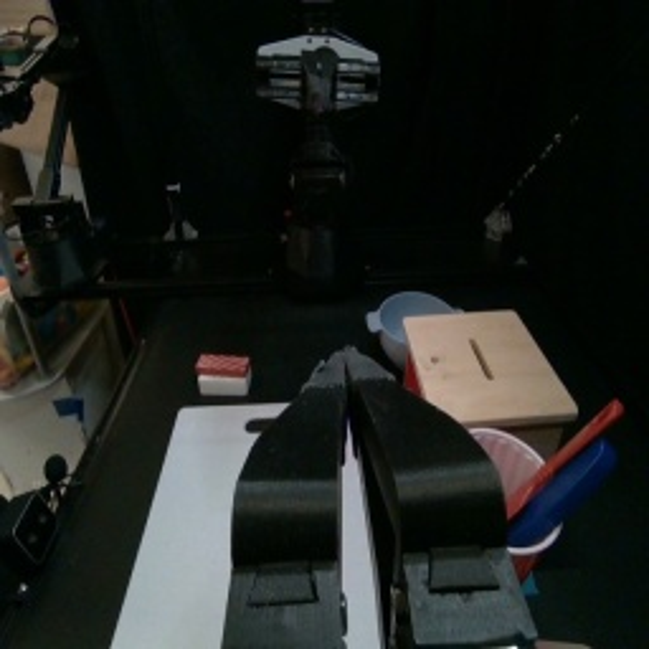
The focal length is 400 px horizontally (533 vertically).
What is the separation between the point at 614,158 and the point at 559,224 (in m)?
0.14

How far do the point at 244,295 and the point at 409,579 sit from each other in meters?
0.74

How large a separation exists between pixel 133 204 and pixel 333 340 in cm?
52.8

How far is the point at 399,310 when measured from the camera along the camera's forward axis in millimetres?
656

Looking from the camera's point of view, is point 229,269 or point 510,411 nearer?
point 510,411

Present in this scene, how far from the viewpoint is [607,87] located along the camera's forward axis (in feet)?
1.90

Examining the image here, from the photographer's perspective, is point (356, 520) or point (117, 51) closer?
point (356, 520)

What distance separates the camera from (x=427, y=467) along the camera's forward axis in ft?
0.25

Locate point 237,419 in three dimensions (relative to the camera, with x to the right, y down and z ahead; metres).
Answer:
(-0.124, 0.097, 0.546)

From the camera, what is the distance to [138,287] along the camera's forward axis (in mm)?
759

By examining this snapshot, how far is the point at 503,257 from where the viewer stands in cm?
83.5

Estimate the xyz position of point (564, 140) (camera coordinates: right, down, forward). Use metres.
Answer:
(0.410, -0.239, 0.680)

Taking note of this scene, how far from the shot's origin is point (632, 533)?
1.396ft

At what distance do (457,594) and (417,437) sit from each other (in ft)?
0.08

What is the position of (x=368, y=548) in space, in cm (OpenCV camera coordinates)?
(4.5, 17.9, 42.1)

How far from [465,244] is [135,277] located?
0.71m

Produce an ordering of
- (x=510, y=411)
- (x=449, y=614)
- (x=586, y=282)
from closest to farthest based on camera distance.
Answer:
(x=449, y=614) < (x=510, y=411) < (x=586, y=282)

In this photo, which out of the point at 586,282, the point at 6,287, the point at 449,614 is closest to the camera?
the point at 449,614

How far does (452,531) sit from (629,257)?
2.094 feet

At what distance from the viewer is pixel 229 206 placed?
2.852ft

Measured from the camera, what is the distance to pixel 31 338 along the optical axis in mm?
766

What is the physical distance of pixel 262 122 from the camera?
2.617ft

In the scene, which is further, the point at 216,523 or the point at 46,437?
the point at 46,437
